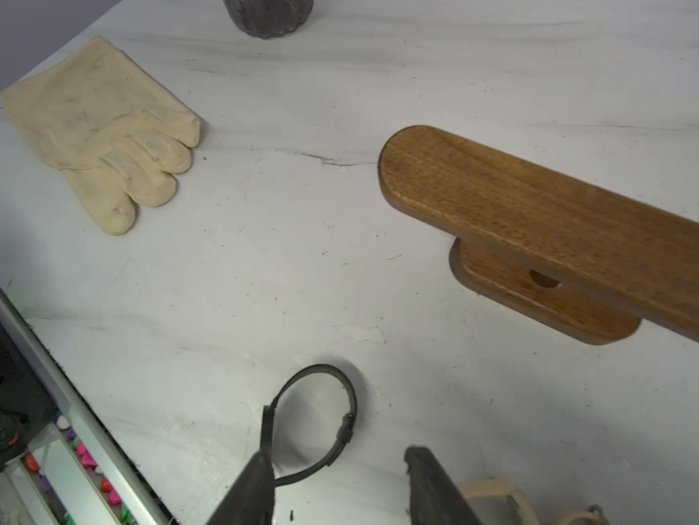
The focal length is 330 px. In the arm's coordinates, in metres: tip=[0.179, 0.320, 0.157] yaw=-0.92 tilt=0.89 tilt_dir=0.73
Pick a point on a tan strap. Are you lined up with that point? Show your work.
Tan strap: at (488, 485)
Spot straight below the gripper: (360, 450)
Error right in the image ≈ 0.075 m
Error up in the image ≈ -0.016 m
Image right, in the arm's axes = (cos(yaw), sin(yaw)) = (cos(-0.92), sin(-0.92)) = (0.606, -0.796)
Image up, in the arm's axes = (-sin(yaw), cos(yaw)) = (0.796, 0.606)
Move = error right · image right + error up · image up = 0.075 · (0.606, -0.796) + (-0.016) · (0.796, 0.606) = (0.033, -0.069) m
Target = tip + move = (0.179, 0.320) + (0.033, -0.069) = (0.212, 0.251) m
Length of the move = √(0.033² + (-0.069)²) = 0.076 m
Lined up (within 0.02 m)? 0.076 ≥ 0.02, so no
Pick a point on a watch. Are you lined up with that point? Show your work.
Watch: at (345, 430)
Spot straight below the gripper: (360, 450)
Error right in the image ≈ -0.009 m
Error up in the image ≈ 0.011 m
Image right, in the arm's axes = (cos(yaw), sin(yaw)) = (cos(-0.92), sin(-0.92)) = (0.606, -0.796)
Image up, in the arm's axes = (-sin(yaw), cos(yaw)) = (0.796, 0.606)
Move = error right · image right + error up · image up = -0.009 · (0.606, -0.796) + 0.011 · (0.796, 0.606) = (0.003, 0.014) m
Target = tip + move = (0.179, 0.320) + (0.003, 0.014) = (0.182, 0.334) m
Length of the move = √(0.003² + 0.014²) = 0.014 m
Lined up (within 0.02 m)? 0.014 < 0.02, so yes
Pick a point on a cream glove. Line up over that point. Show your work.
Cream glove: at (103, 134)
Spot straight below the gripper: (360, 450)
Error right in the image ≈ -0.253 m
Error up in the image ≈ 0.262 m
Image right, in the arm's axes = (cos(yaw), sin(yaw)) = (cos(-0.92), sin(-0.92)) = (0.606, -0.796)
Image up, in the arm's axes = (-sin(yaw), cos(yaw)) = (0.796, 0.606)
Move = error right · image right + error up · image up = -0.253 · (0.606, -0.796) + 0.262 · (0.796, 0.606) = (0.055, 0.360) m
Target = tip + move = (0.179, 0.320) + (0.055, 0.360) = (0.234, 0.680) m
Length of the move = √(0.055² + 0.360²) = 0.364 m
Already lined up (within 0.02 m)? 0.364 ≥ 0.02, so no
